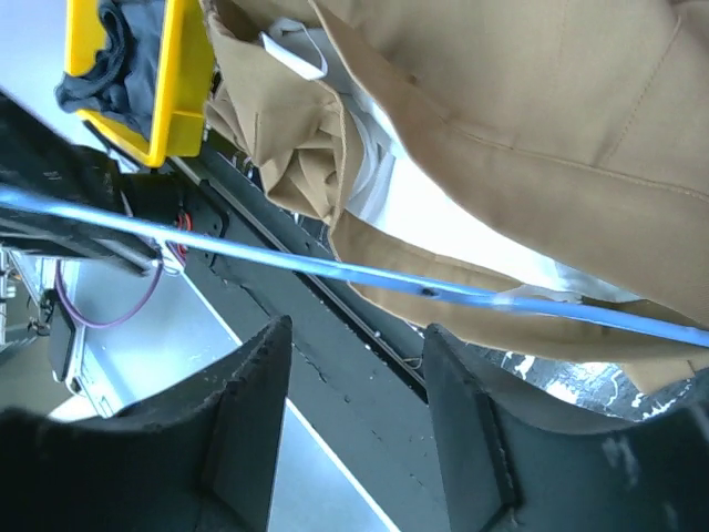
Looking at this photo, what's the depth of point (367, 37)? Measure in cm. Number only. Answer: 27.8
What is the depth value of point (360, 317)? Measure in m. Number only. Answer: 0.392
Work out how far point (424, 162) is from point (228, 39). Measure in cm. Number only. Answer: 11.1
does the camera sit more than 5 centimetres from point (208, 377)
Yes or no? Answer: yes
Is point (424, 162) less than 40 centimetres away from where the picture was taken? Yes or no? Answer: yes
